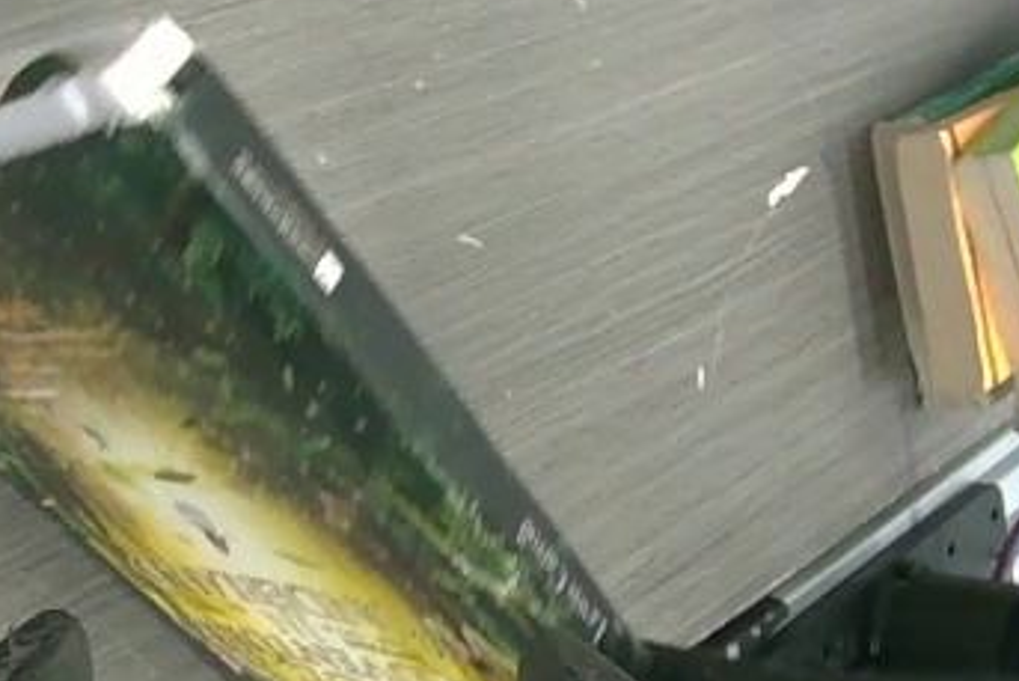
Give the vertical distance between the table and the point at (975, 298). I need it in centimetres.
It's 4.5 cm up.
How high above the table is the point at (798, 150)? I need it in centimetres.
It's 0.0 cm up.
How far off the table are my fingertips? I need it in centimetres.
The tips are 18.7 cm up.
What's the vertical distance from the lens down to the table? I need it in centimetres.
It's 30.8 cm up.
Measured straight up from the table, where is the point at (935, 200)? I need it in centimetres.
It's 3.6 cm up.
